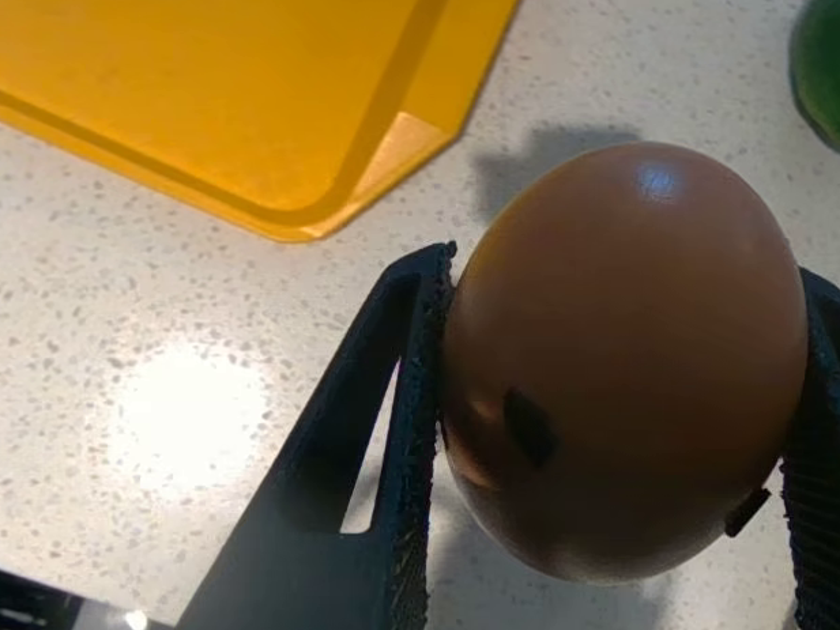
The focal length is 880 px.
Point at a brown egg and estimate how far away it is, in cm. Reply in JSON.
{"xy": [626, 309], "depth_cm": 9.3}
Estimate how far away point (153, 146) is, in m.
0.359
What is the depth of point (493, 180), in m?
0.388
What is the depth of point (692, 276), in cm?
9.4
